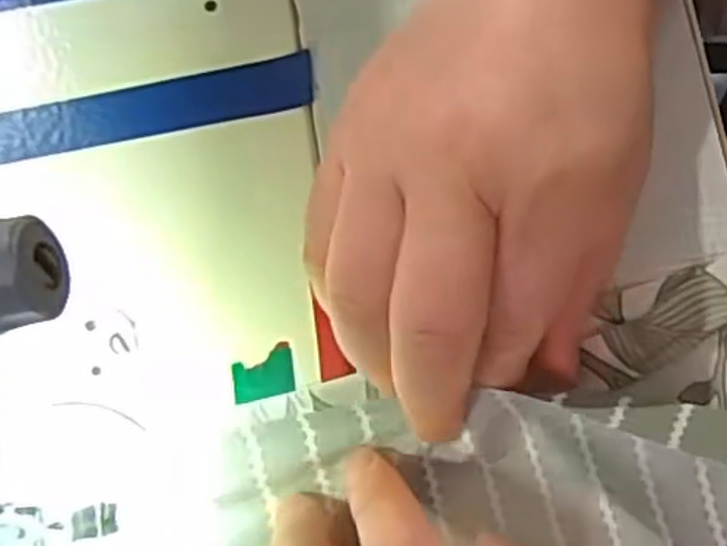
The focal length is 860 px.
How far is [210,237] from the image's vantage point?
0.877 ft

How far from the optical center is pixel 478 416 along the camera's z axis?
226 mm

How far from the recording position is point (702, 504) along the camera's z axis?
0.222m

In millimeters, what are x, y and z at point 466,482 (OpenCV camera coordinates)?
(29, 59, 238)

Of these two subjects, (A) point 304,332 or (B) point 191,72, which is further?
(B) point 191,72

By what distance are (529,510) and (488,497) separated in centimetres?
1.2

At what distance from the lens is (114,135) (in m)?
0.283

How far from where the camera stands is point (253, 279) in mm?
263

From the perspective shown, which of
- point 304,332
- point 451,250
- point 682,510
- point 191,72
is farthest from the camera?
point 191,72

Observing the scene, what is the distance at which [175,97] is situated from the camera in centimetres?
28.2

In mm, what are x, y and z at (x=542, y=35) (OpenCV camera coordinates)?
(42, -56, 201)

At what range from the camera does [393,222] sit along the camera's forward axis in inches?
7.73

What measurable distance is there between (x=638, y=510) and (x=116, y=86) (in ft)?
0.661

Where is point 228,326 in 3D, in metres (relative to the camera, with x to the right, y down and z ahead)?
(-0.037, 0.016, 0.262)

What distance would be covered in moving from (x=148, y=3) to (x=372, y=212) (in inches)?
5.18

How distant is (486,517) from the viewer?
23.4 cm

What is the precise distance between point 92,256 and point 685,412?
0.176 metres

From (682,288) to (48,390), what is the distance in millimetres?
184

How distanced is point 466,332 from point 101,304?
125 millimetres

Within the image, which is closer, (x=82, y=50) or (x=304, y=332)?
(x=304, y=332)

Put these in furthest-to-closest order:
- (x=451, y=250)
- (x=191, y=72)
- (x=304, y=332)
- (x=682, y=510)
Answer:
(x=191, y=72)
(x=304, y=332)
(x=682, y=510)
(x=451, y=250)

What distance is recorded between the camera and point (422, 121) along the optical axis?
0.192 m

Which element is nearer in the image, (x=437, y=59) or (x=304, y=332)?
(x=437, y=59)
